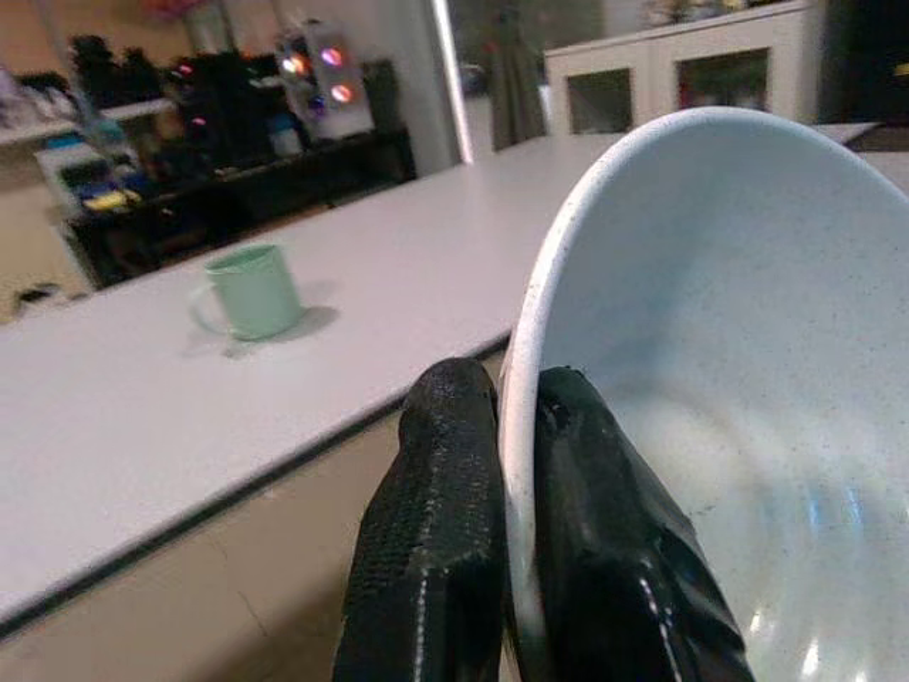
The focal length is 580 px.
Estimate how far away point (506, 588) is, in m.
0.063
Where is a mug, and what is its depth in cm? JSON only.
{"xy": [250, 283], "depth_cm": 53.5}
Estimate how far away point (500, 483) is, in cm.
6.3
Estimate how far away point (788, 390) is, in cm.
14.0
